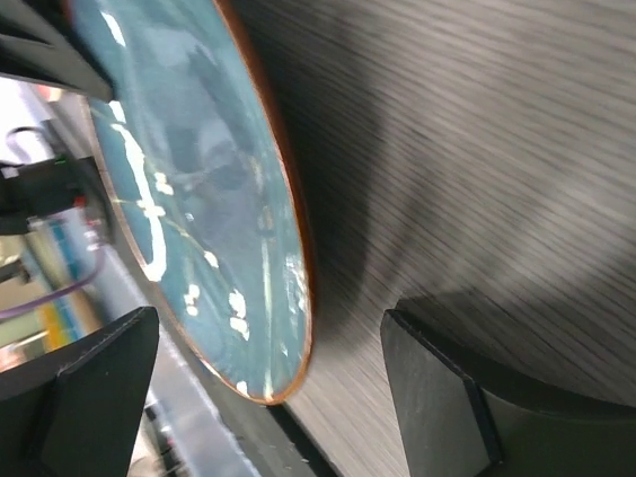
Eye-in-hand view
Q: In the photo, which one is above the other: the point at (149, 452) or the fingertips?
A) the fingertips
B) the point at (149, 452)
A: A) the fingertips
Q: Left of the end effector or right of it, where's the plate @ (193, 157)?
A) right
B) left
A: B) left
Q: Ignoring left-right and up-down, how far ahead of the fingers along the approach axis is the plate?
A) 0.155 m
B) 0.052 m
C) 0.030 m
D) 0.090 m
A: D) 0.090 m
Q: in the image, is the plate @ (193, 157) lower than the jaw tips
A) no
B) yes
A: A) no
